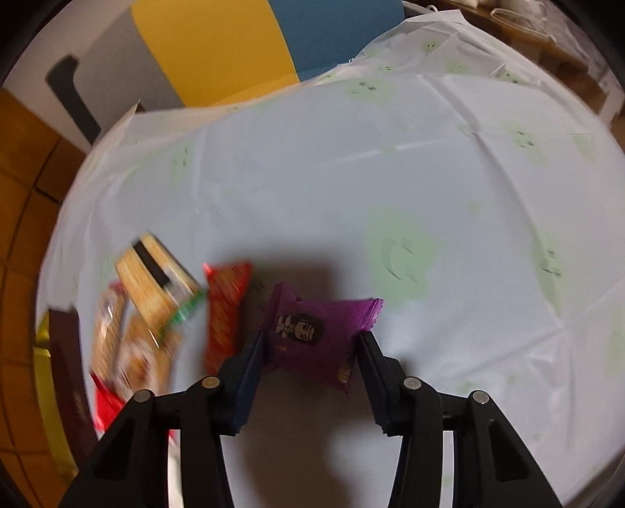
[INFO] shallower of pixel 286,383 and pixel 156,171: Pixel 286,383.
[INFO] farther one between pixel 365,439 and pixel 248,204: Pixel 248,204.
[INFO] line length pixel 156,171 to pixel 248,204: 6 inches.
[INFO] range pixel 116,368 to pixel 405,169: 11 inches.
